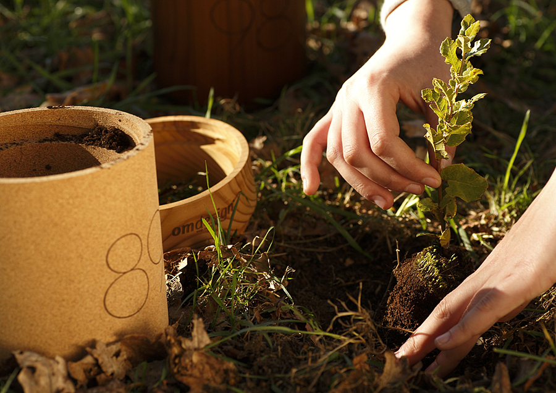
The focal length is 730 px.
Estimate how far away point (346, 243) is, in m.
0.696
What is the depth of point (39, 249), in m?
0.445
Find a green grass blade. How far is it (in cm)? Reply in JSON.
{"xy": [515, 153], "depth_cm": 68.0}
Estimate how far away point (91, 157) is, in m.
0.524
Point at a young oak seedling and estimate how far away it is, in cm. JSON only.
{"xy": [453, 126], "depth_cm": 51.9}
